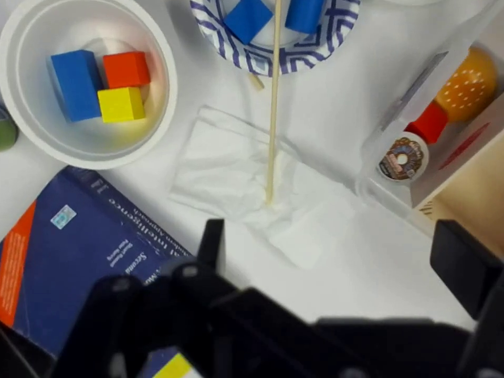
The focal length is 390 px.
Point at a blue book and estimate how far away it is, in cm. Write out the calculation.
Position in the image: (90, 262)
Edges: (20, 333), (132, 203)
Size in the image = sqrt((132 - 20)**2 + (333 - 203)**2) = 172 px
Actual size ~ 18.7 cm
Distance from the camera = focal length * actual size / size in the image = 390 * 18.7 / 172 = 42.4 cm
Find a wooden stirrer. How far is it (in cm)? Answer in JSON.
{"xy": [273, 121], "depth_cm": 37.3}
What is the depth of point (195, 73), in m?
0.383
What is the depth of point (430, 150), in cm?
39.3
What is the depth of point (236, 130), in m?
0.397
